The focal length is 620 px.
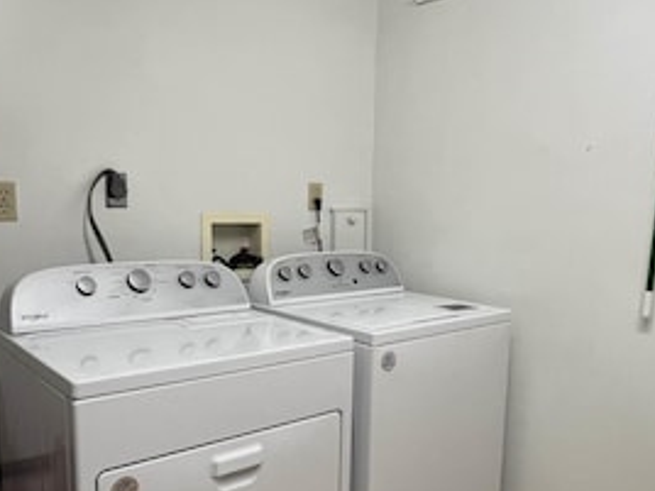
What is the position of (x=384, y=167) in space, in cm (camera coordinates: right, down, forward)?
(25, -31, 257)

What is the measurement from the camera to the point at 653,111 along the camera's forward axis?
1.76m

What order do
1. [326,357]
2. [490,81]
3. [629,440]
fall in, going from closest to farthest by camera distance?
[326,357] < [629,440] < [490,81]

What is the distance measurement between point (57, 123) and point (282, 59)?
83cm

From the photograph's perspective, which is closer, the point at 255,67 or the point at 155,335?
the point at 155,335

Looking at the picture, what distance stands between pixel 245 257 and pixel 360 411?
2.69ft

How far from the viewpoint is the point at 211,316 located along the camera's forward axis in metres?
1.85

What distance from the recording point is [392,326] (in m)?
1.68

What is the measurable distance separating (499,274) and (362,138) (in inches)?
32.9

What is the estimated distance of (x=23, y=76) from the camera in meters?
1.77

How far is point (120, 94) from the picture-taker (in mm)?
1941

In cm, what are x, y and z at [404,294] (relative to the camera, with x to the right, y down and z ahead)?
(30, 20, 235)

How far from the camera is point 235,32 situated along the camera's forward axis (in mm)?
2176

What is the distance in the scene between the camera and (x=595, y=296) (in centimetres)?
188

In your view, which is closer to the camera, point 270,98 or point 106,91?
point 106,91

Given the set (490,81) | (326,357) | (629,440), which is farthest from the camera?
(490,81)

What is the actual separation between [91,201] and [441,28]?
4.53 ft

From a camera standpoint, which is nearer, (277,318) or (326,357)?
(326,357)

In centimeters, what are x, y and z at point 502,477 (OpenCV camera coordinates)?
(64, 84, 214)

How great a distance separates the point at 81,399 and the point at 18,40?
110cm

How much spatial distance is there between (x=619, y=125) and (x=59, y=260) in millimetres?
1704

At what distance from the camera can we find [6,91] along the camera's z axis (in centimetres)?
175

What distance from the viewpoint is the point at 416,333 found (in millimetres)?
1703
